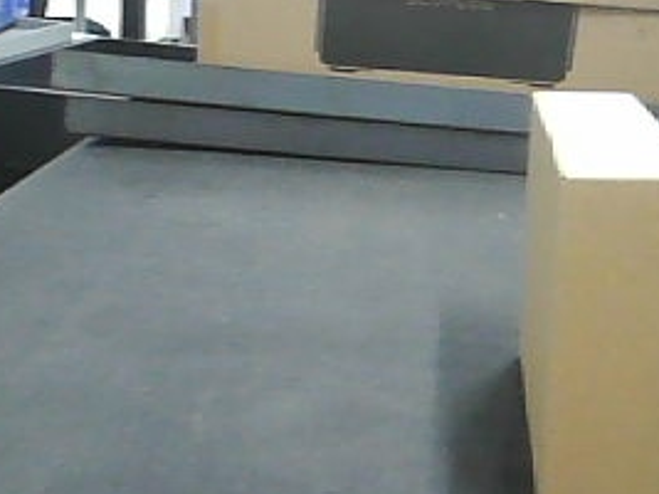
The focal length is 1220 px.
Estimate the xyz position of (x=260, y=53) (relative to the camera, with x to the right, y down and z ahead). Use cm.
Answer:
(-6.7, -18.5, 117.3)

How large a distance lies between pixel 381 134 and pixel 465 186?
0.366ft

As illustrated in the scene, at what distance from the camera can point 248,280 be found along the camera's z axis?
0.794 meters

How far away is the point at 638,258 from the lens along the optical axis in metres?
0.438

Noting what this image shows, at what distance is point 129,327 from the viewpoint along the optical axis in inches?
27.36

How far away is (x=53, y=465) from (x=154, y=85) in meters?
0.690

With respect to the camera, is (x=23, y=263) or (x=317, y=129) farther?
(x=317, y=129)

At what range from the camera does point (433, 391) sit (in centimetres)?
63.1

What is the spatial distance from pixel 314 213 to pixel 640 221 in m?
0.552

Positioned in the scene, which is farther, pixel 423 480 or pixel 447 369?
pixel 447 369

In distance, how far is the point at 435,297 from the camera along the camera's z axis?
78.6cm

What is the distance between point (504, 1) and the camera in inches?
45.39

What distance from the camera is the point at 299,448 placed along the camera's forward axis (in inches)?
21.75

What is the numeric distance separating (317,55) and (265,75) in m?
0.059

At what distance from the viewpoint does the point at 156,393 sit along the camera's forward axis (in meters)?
0.604

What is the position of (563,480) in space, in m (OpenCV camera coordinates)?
(0.090, 0.090, 0.462)

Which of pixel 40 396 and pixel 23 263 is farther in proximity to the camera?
pixel 23 263

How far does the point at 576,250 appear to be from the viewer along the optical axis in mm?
440

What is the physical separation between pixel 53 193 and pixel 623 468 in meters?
0.649

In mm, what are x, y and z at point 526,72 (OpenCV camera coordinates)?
(189, -167, 1173)

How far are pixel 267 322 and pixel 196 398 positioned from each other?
0.400 feet

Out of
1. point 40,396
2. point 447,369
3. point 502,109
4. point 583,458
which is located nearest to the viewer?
point 583,458

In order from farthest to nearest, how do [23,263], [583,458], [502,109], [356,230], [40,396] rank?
[502,109]
[356,230]
[23,263]
[40,396]
[583,458]
